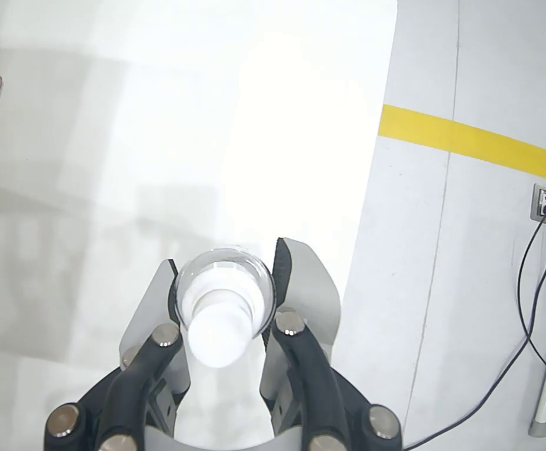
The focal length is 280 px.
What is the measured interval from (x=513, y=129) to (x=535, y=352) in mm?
699

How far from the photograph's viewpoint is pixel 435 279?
839 millimetres

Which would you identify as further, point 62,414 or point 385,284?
point 385,284

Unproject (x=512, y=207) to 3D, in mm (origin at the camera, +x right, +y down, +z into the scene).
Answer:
(732, -50, 937)

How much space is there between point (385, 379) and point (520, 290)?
0.513 meters

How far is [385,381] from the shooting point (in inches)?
30.25

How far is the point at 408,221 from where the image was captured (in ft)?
2.779

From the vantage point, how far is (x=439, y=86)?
3.159 ft

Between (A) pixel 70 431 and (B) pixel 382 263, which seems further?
(B) pixel 382 263

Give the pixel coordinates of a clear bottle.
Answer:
[224,300]

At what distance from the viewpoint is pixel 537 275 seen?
92.3cm

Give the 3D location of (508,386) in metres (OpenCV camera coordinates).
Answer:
(0.698, 0.473, 0.849)

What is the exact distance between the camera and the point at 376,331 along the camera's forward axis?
2.568 ft

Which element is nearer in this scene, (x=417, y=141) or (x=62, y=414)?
(x=62, y=414)

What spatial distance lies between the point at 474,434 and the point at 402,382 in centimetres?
28.8

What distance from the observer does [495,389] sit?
0.837m

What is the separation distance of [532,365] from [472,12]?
116.2 centimetres

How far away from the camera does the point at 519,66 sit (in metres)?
1.041
